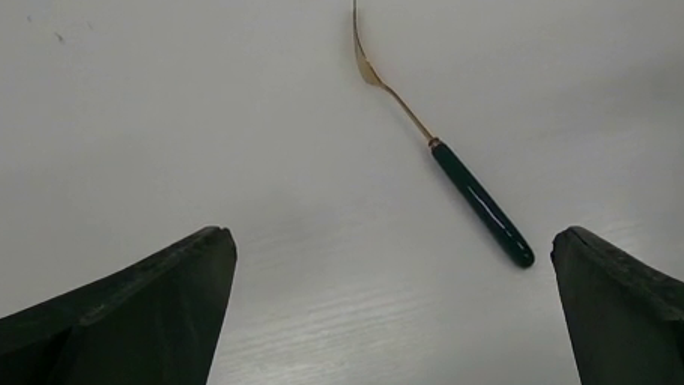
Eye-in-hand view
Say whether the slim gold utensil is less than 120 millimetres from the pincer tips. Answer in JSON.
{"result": false}
